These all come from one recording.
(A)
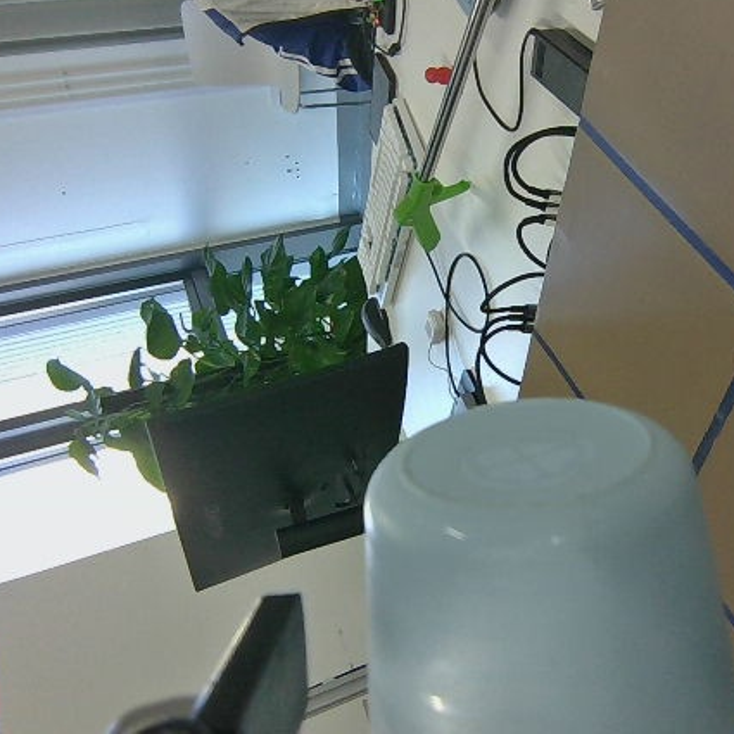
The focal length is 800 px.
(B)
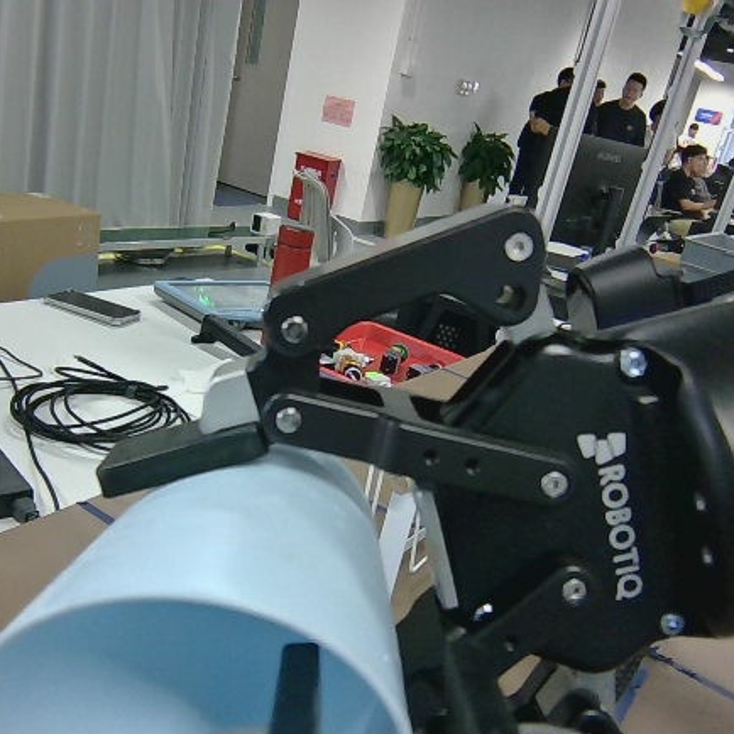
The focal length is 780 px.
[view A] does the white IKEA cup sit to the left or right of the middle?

right

